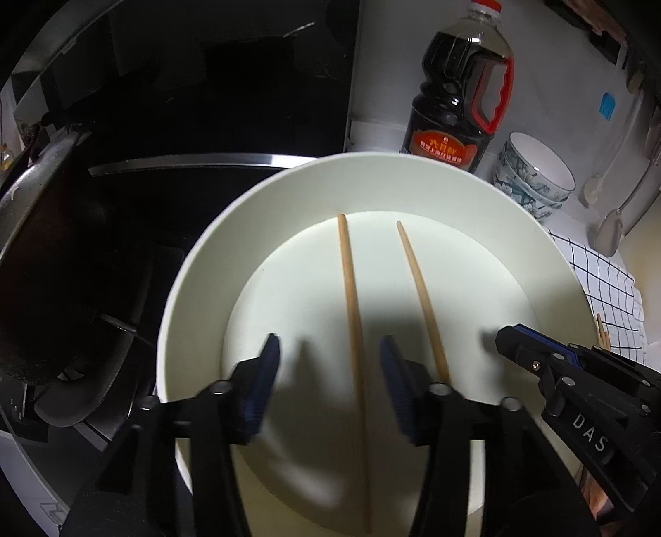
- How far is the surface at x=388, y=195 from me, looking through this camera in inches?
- 8.3 inches
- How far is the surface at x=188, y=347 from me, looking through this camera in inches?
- 4.5 inches
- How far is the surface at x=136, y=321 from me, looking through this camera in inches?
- 5.0 inches
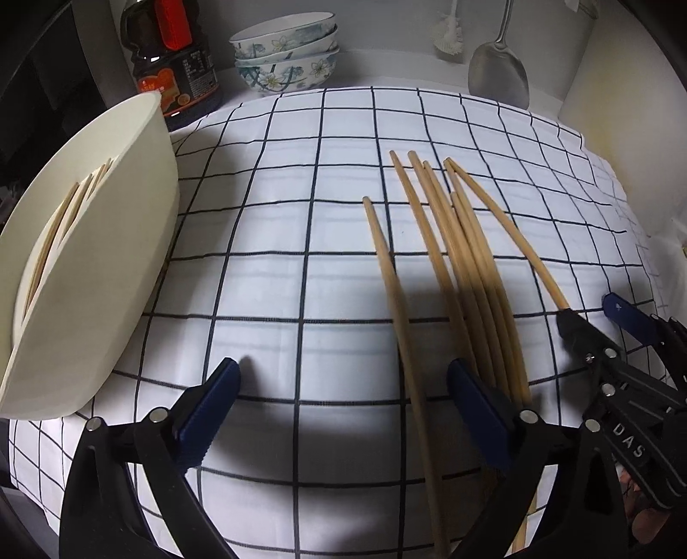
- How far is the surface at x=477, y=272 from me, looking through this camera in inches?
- 5.3 inches
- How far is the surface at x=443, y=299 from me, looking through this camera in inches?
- 5.1 inches
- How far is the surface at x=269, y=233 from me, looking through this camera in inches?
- 5.9 inches
